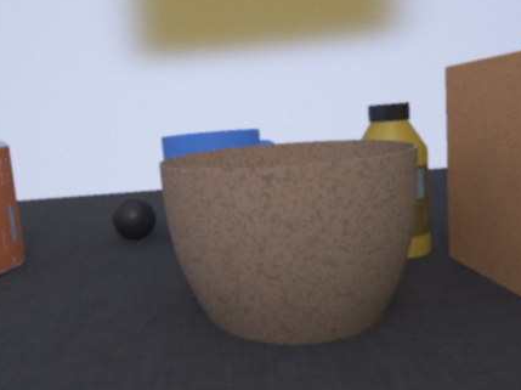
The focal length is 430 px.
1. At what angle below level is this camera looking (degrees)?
11
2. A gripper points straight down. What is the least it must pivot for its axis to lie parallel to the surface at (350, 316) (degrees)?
22
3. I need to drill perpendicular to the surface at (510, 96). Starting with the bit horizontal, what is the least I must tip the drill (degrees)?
0
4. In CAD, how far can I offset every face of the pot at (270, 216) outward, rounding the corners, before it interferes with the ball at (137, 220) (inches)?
4.8
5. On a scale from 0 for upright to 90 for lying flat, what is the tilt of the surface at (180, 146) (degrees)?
1
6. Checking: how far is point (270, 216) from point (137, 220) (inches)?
9.7
